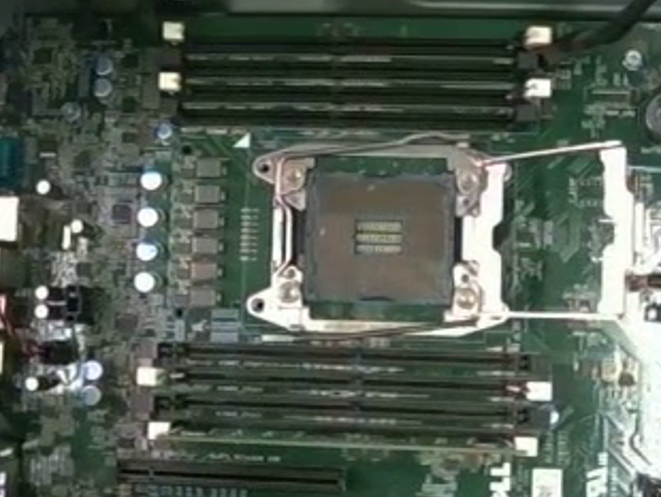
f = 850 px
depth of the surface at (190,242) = 33.6 centimeters
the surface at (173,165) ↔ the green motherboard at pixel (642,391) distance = 20.4 centimeters
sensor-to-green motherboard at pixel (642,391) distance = 32.2 centimeters
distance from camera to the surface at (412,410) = 32.3 centimeters
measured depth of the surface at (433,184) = 33.1 centimeters
